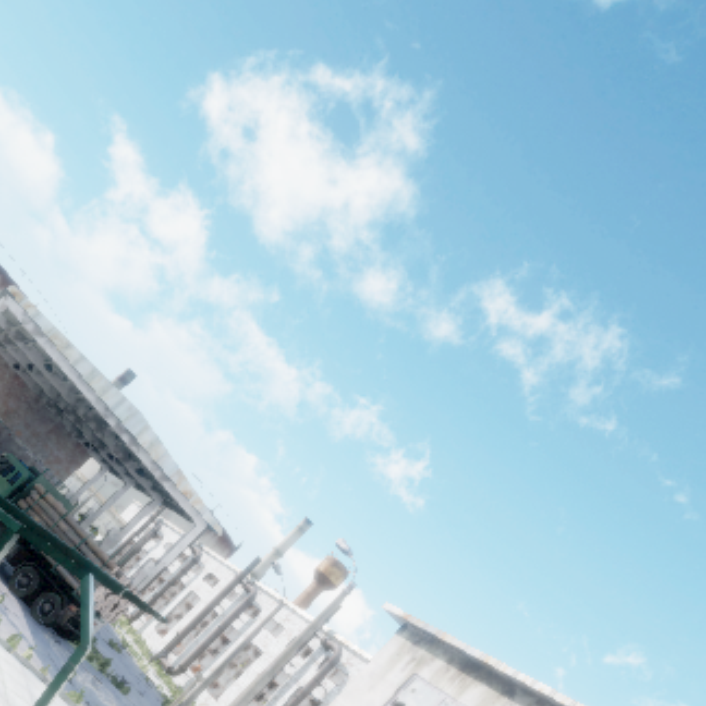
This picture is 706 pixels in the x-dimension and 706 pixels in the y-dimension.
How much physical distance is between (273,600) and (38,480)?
3306 centimetres

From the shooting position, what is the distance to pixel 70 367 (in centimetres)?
2849

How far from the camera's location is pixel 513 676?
14191 millimetres

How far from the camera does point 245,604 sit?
180 ft

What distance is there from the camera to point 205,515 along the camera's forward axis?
102 ft

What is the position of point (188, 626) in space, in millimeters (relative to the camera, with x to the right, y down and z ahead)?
(-14352, 23985, 56378)

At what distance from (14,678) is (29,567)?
10857mm

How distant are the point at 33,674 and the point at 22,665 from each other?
17.6 inches

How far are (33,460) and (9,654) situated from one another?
32772mm

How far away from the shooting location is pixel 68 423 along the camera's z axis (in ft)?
154

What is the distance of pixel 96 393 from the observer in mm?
28670

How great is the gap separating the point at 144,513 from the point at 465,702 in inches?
1041

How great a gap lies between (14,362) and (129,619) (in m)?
31.3

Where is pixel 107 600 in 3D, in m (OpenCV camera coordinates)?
(-9.56, 9.66, 24.87)

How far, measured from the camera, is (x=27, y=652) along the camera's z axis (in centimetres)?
1693

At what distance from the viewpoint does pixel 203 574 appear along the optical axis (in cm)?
6535

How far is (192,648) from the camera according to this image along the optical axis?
2182 inches

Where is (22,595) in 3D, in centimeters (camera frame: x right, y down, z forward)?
(-1270, 931, 2405)
